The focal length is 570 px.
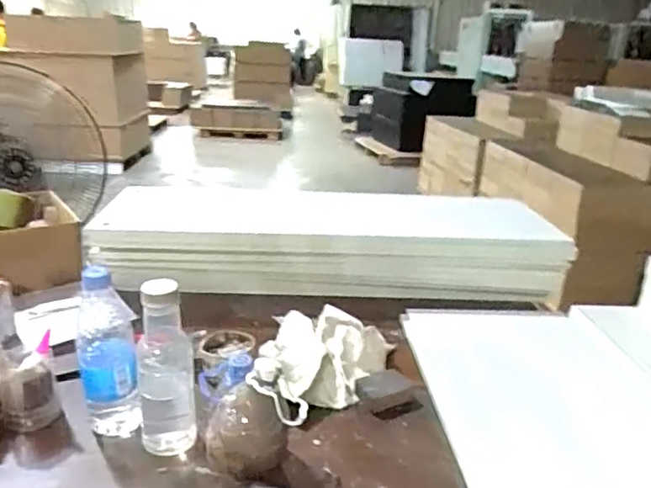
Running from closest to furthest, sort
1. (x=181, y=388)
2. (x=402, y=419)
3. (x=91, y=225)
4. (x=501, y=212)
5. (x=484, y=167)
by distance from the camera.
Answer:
(x=181, y=388)
(x=402, y=419)
(x=91, y=225)
(x=501, y=212)
(x=484, y=167)

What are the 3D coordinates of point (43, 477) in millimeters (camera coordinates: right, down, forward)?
(-315, 260, 633)

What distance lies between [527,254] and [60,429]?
756 mm

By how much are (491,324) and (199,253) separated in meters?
0.51

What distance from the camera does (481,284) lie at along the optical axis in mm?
1012

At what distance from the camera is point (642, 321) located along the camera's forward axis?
1.70 m

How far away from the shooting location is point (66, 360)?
0.81 meters

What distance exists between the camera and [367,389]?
2.542ft

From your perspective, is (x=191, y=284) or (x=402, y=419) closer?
(x=402, y=419)

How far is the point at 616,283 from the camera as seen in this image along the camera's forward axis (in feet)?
7.26

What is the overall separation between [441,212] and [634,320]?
977 mm

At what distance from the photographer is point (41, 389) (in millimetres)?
793

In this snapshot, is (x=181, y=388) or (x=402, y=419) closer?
(x=181, y=388)

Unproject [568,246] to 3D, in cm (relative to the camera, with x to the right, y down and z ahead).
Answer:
(41.4, 0.4, 97.0)

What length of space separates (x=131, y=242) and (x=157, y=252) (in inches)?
1.85

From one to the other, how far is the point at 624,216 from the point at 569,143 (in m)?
0.40

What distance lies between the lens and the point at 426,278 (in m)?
1.01

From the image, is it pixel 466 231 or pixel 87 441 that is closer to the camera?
pixel 87 441

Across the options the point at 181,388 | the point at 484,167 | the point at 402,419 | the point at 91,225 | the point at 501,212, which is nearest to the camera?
the point at 181,388

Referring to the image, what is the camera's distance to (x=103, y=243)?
988 millimetres

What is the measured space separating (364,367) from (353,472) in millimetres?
202

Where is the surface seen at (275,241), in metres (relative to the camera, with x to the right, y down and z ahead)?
(-0.086, -0.005, 0.974)

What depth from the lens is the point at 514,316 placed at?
93.2cm
